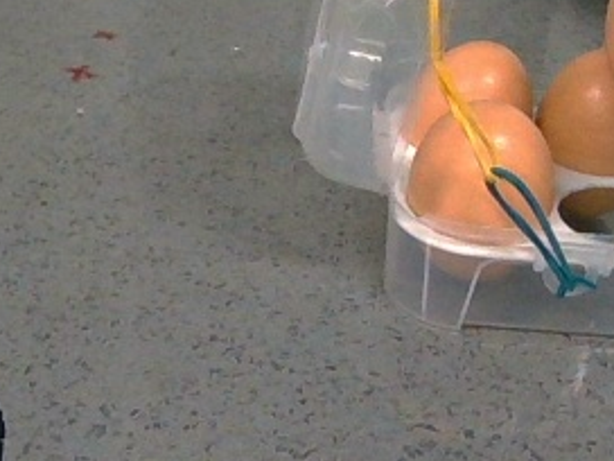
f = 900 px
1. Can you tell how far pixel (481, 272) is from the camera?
25.6 centimetres.
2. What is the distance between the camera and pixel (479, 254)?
25.1 centimetres.
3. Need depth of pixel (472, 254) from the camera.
25.1 centimetres.
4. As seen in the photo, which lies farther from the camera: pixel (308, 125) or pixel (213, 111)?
Pixel (213, 111).
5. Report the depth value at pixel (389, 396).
24.5 centimetres.
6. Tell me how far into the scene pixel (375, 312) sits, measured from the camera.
27.4 centimetres.
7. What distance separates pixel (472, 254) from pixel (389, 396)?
4.5 centimetres.
